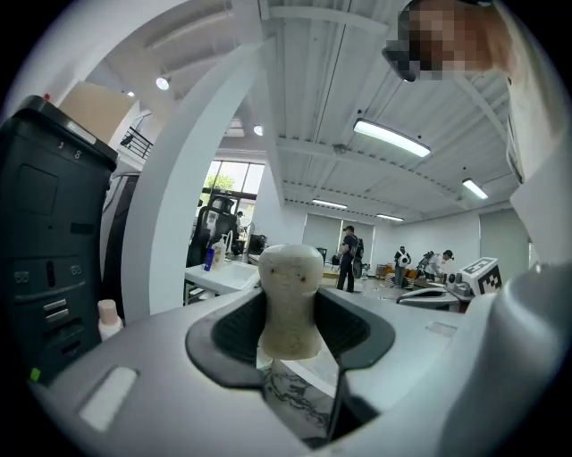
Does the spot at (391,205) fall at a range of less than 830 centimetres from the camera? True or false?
true

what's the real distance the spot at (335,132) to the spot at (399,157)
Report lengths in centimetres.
121.8 centimetres

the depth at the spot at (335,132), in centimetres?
179.1 centimetres

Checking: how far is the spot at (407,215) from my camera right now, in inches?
157.9 inches

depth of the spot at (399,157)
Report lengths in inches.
71.3 inches

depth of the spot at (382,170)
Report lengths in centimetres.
201.9 centimetres

